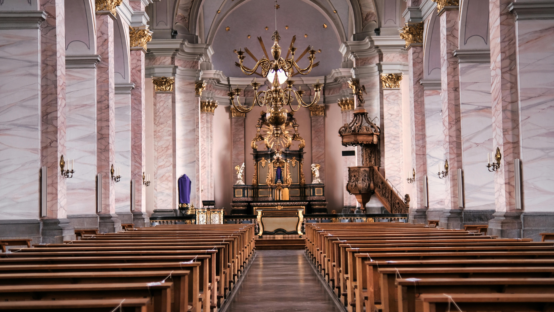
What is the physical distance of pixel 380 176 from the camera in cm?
1831

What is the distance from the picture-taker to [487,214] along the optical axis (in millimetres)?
11352

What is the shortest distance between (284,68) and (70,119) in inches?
216

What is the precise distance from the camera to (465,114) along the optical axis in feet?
37.8

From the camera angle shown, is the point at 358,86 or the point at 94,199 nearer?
the point at 94,199

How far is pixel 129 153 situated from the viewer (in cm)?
1381

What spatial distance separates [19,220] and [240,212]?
18.1 m

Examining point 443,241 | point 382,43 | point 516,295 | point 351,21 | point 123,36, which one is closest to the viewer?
point 516,295

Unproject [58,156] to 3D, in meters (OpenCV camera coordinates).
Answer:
(-3.57, 0.01, 8.86)

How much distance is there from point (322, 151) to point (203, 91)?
7610mm

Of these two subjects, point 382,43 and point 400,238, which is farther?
point 382,43

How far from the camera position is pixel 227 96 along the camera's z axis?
28.3 meters

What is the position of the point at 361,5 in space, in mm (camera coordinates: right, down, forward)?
(3163, -5625, 20266)

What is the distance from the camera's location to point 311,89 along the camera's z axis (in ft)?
92.6

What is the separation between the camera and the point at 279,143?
26797 mm

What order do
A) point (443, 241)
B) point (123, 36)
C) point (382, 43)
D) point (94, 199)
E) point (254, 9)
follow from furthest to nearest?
point (254, 9) → point (382, 43) → point (123, 36) → point (94, 199) → point (443, 241)

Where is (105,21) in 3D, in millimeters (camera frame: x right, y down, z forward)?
(-3792, -2963, 11969)

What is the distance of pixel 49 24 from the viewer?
8.88 meters

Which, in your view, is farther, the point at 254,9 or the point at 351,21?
the point at 254,9

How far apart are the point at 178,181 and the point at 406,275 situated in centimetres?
1451

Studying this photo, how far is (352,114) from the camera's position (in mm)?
23656

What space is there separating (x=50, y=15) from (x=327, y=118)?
20225 mm

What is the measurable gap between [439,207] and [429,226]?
4305 mm
